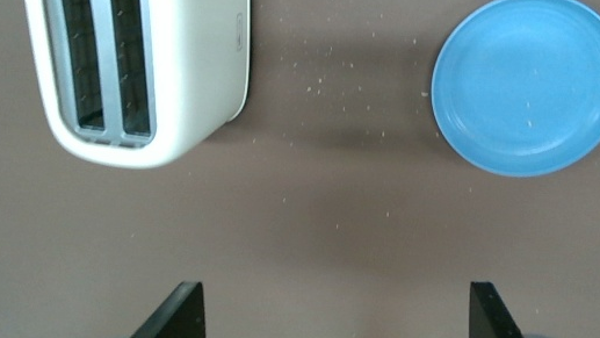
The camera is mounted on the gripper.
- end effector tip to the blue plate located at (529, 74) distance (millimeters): 385
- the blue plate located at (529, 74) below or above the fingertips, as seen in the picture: above
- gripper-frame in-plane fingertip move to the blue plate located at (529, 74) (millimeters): right 184, then up 83
